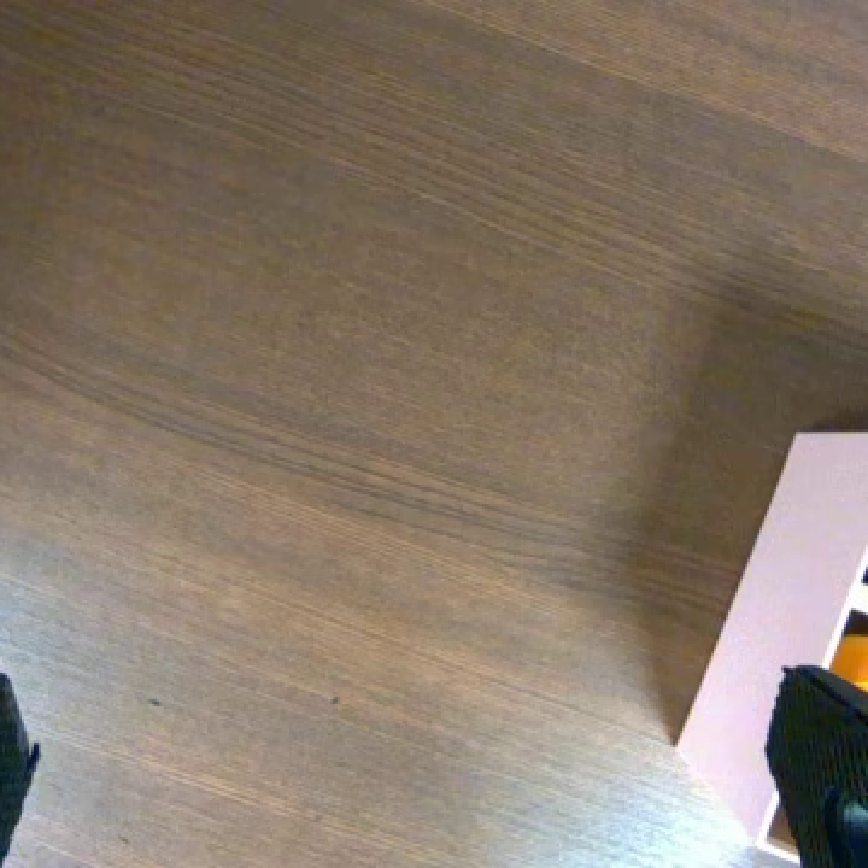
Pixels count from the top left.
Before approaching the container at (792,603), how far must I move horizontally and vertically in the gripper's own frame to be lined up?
18.0 centimeters to the right; 15.9 centimeters down

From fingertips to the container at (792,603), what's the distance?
~32.8 centimeters

